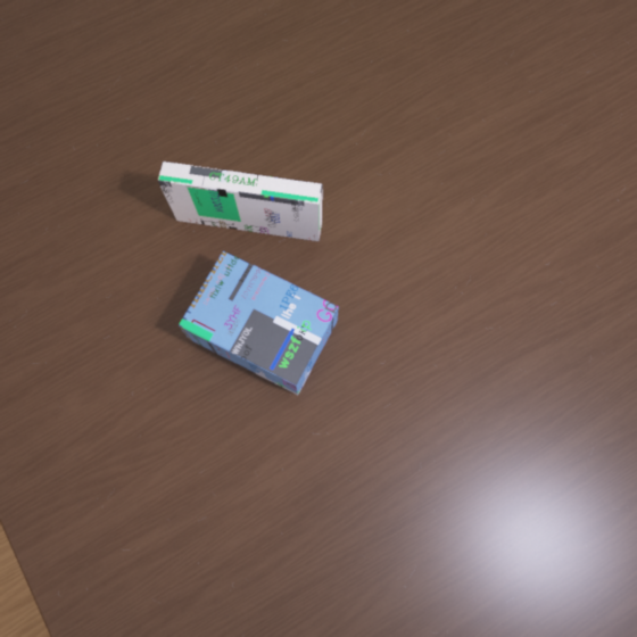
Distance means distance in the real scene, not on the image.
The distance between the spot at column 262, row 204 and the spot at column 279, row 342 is 0.110 m.
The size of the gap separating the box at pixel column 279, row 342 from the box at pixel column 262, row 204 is 0.037 m.
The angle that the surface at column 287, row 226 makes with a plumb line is 0°.
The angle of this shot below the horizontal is 73°.
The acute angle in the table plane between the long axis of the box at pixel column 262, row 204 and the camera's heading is 81°.
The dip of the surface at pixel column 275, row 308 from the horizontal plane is 0°.
